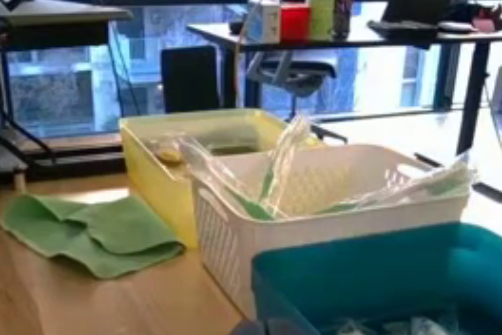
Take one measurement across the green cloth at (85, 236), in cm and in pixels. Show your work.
True size ≈ 15.3 cm
Edges: (15, 236), (175, 238)
Apparent size = √((175 − 15)² + (238 − 236)²) = 160 px
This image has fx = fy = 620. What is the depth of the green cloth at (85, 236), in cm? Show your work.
Depth = focal length × true size ÷ apparent size = 620 × 15.3 ÷ 160 = 59.3 cm
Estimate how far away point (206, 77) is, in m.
3.65
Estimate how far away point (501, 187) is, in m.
3.16
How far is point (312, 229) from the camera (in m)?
0.41
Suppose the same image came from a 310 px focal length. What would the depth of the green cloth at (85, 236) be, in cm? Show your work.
Depth = focal length × true size ÷ apparent size = 310 × 15.3 ÷ 160 = 29.6 cm
